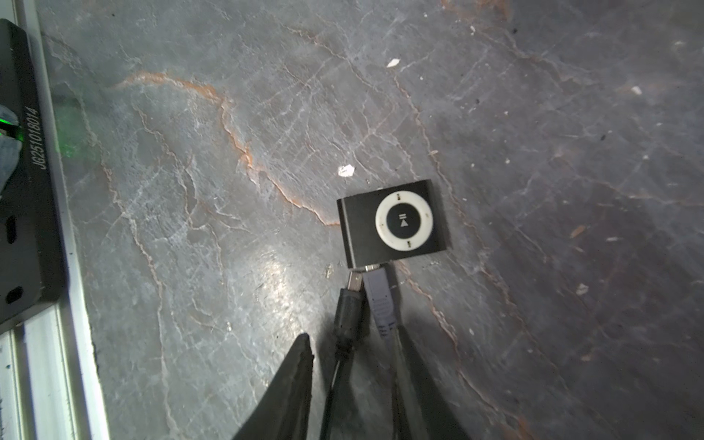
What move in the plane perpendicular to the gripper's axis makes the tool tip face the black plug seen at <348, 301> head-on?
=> Right by 0 millimetres, up by 12 millimetres.
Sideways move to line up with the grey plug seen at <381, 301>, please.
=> Right by 14 millimetres.
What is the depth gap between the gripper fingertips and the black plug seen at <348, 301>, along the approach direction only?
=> About 14 millimetres.
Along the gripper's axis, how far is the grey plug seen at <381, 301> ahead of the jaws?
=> About 15 millimetres.
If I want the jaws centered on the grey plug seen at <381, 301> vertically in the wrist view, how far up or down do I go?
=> Up by 10 millimetres.
